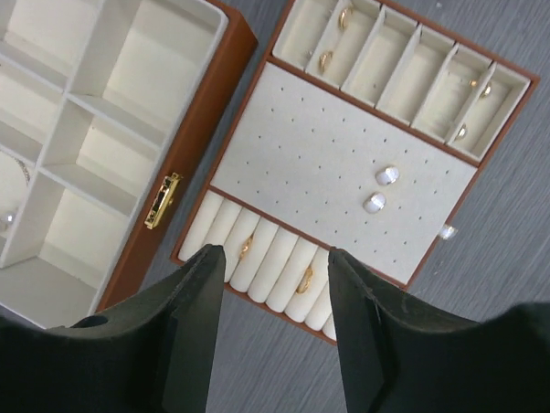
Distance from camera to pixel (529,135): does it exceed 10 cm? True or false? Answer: true
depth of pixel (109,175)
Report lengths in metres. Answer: about 0.269 m
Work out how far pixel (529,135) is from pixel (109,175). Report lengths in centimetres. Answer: about 29.6 cm
